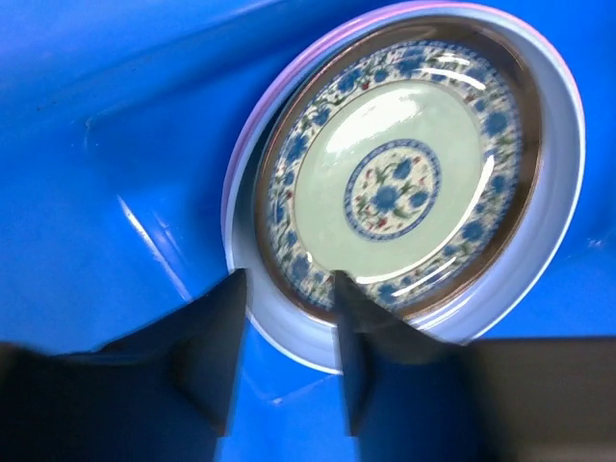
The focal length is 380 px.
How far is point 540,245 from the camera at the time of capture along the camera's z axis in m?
0.226

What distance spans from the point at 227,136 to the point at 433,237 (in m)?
0.124

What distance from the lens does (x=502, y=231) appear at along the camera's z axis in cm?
21.4

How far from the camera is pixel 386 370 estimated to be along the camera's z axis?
2.69 inches

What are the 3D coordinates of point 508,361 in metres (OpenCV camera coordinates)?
(0.018, 0.012, 0.035)

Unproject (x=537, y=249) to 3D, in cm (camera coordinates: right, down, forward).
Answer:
(13.8, 0.8, 22.7)

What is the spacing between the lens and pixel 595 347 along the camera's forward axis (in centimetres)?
3.4

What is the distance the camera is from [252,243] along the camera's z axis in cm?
17.4

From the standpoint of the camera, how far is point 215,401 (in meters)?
0.103

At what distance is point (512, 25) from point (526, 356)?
0.576 feet

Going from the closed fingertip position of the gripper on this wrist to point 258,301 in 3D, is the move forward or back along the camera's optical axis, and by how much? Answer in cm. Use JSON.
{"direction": "forward", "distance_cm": 4.1}

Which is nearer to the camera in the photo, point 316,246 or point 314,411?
point 316,246

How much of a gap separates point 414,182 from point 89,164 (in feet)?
0.513

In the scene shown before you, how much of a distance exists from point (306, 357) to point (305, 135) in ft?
0.410

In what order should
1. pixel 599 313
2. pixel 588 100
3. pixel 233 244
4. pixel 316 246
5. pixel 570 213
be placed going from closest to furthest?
1. pixel 233 244
2. pixel 316 246
3. pixel 570 213
4. pixel 588 100
5. pixel 599 313

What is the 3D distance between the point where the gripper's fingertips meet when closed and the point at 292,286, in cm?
4.3

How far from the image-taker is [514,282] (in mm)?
235

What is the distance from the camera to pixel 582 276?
299 millimetres

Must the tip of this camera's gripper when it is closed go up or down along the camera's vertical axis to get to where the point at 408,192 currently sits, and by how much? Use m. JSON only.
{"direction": "up", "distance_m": 0.039}

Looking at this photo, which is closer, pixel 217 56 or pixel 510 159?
pixel 217 56

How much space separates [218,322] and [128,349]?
3.6 centimetres

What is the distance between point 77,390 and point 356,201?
0.507 feet

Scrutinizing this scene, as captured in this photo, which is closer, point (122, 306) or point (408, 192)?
point (122, 306)

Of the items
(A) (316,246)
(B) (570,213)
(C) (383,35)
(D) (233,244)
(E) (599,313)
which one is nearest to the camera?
(C) (383,35)

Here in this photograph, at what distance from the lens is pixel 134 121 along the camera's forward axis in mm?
173

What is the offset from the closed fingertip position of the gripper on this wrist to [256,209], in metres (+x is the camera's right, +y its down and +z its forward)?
(-0.018, -0.028, 0.015)

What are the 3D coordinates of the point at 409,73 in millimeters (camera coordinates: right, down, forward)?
(42, -70, 160)
